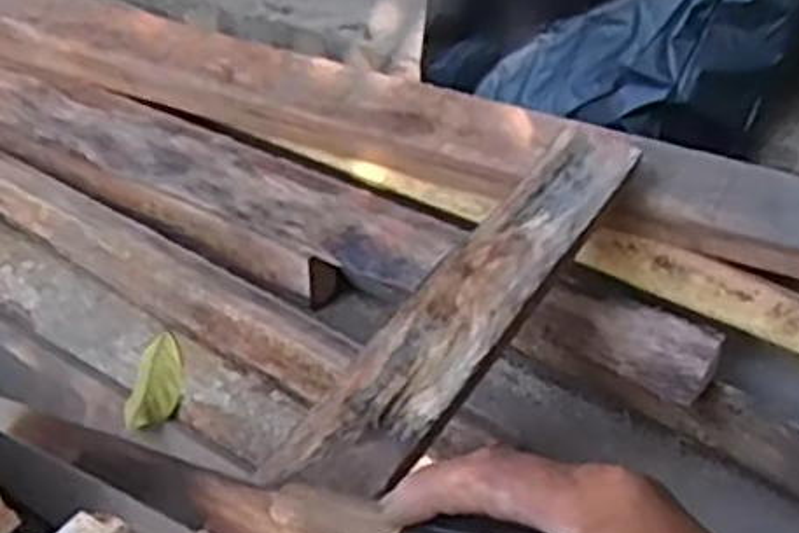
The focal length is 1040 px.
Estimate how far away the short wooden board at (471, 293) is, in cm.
62.6
